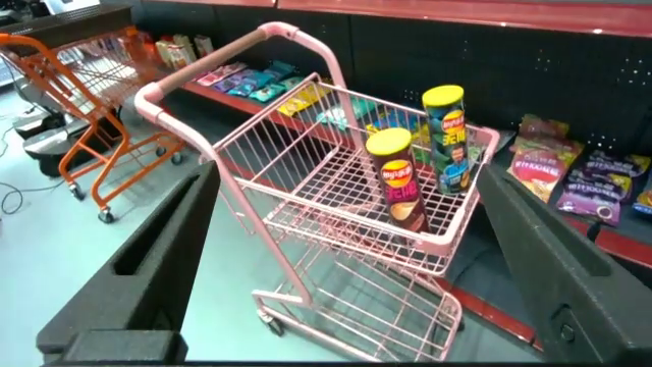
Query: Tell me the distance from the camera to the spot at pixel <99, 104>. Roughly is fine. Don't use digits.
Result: Five feet.
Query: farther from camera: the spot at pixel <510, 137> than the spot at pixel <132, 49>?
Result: No.
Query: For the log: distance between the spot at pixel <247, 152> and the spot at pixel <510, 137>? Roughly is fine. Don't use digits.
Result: Four feet.
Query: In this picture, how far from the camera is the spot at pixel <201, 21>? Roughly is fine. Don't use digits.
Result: Six feet.
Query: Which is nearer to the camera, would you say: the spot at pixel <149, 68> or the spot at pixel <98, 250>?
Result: The spot at pixel <98, 250>.
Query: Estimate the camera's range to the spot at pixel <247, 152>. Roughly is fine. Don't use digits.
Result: Six feet.
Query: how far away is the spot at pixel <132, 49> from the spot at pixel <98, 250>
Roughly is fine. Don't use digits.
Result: Three feet.
